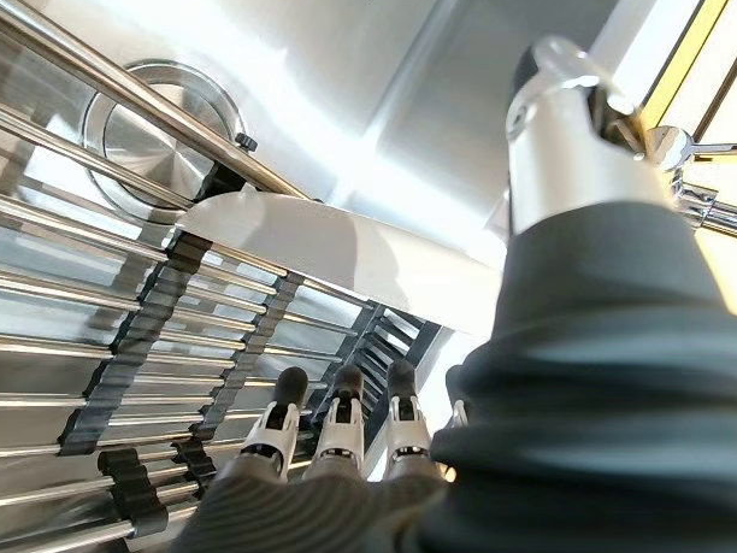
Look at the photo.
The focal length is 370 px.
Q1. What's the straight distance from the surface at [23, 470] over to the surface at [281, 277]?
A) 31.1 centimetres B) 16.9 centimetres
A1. B

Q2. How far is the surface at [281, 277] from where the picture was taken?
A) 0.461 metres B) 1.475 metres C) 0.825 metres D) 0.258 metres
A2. D

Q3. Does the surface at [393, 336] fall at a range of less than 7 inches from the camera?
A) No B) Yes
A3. A

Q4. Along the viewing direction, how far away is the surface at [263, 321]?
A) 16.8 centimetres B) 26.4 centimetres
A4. B

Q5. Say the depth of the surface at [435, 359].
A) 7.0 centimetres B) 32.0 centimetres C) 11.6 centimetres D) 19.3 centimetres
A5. B

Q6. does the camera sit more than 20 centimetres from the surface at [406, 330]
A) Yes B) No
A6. A

